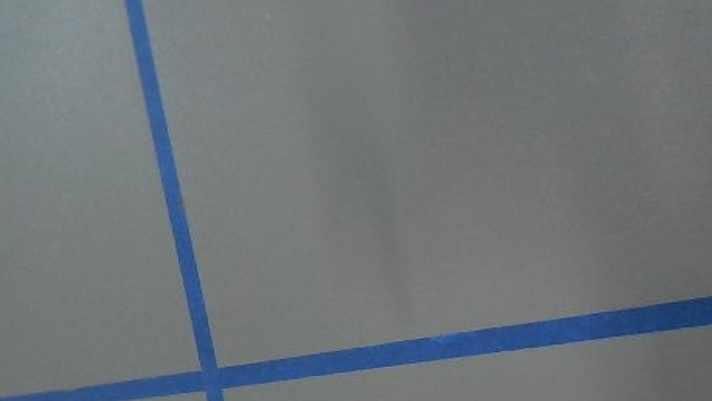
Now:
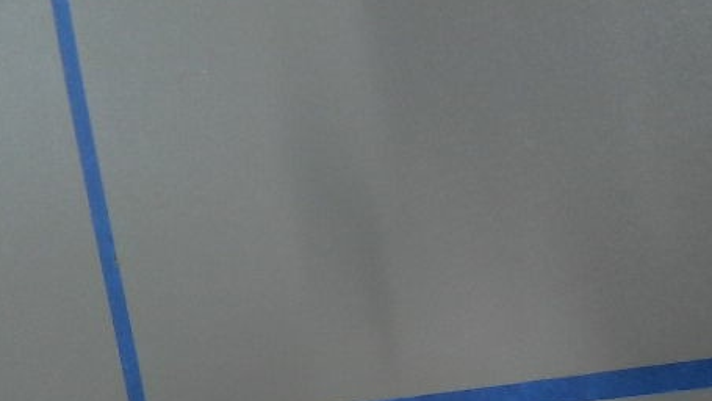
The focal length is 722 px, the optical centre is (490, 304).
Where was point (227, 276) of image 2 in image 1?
[290, 218]
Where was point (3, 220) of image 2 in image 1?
[73, 168]
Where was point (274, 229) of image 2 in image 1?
[335, 171]
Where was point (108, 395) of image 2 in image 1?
[176, 335]
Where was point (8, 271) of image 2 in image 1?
[78, 217]
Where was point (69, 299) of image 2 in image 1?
[137, 243]
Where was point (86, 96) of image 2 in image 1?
[151, 45]
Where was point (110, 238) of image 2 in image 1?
[176, 183]
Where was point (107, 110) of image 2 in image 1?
[171, 58]
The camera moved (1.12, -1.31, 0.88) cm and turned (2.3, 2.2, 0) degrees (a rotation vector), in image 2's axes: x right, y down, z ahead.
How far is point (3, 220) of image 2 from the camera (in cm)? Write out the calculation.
Same point in image 1: (73, 168)
Lens distortion: small
With the camera's turn undone = (73, 168) rotated by (-2.3, -2.2, 0) degrees = (38, 195)
Parallax in x = 38 − 3 = 35 px
Pixels from centre = 38 − 490 = -452 px
Depth = (focal length × move right − pixels from centre × move ahead) / parallax = (722 × 1.12 − (-452) × 0.88) / 35 = (808.64 − (-397.76)) / 35 = 1206.4 / 35 = 34.5 cm
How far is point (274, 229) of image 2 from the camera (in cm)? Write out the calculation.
Same point in image 1: (335, 171)
Lens distortion: small
With the camera's turn undone = (335, 171) rotated by (-2.3, -2.2, 0) degrees = (307, 200)
Parallax in x = 307 − 274 = 33 px
Pixels from centre = 307 − 490 = -183 px
Depth = (focal length × move right − pixels from centre × move ahead) / parallax = (722 × 1.12 − (-183) × 0.88) / 33 = (808.64 − (-161.04)) / 33 = 969.68 / 33 = 29.4 cm
